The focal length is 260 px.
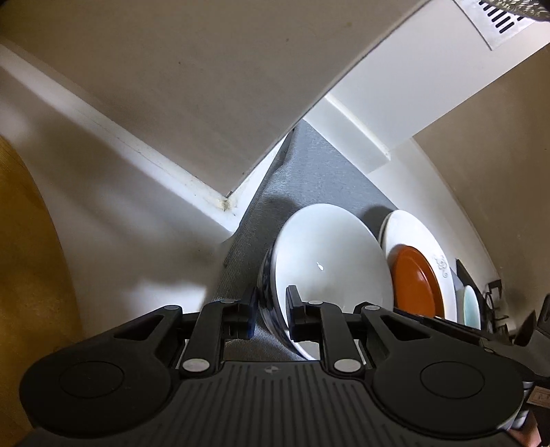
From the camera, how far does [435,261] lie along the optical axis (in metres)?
0.343

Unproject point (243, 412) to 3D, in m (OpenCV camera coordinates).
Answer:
(-0.006, 0.039, 0.046)

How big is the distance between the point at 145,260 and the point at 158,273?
1.2 cm

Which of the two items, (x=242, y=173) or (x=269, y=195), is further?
(x=269, y=195)

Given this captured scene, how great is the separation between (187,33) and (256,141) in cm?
5.9

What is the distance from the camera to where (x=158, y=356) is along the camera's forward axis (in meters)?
0.066

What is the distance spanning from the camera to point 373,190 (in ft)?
1.098

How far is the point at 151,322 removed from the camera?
0.082m

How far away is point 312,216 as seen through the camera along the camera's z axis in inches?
6.82

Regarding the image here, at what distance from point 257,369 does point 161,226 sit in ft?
0.458

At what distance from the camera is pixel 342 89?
0.894ft

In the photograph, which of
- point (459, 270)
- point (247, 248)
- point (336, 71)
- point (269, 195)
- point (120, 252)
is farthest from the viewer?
point (459, 270)

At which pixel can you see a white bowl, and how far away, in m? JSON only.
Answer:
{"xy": [330, 254], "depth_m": 0.187}

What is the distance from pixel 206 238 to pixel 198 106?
3.91 inches

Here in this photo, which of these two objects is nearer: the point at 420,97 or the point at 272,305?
the point at 272,305

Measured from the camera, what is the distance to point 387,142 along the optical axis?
1.026 feet

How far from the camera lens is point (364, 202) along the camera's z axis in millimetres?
314

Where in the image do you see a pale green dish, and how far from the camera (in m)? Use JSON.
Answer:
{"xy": [471, 306], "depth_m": 0.376}

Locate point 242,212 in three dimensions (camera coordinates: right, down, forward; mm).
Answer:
(-19, -12, 160)
